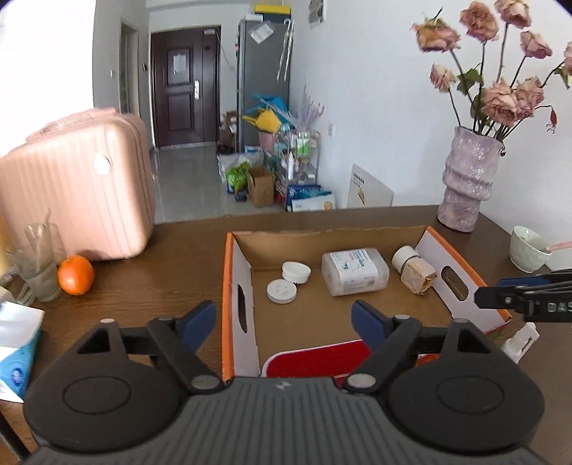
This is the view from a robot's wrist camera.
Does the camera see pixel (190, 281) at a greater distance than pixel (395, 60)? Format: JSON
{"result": false}
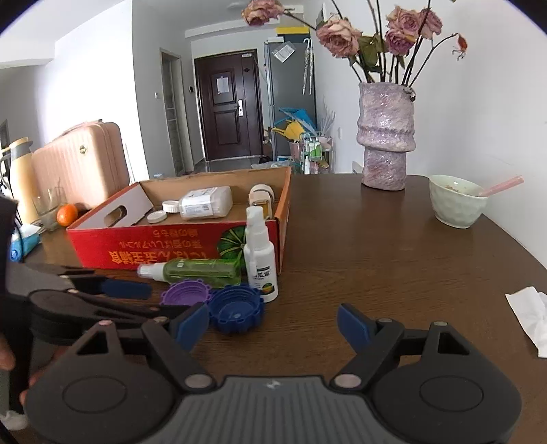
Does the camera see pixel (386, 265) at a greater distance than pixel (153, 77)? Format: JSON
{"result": false}
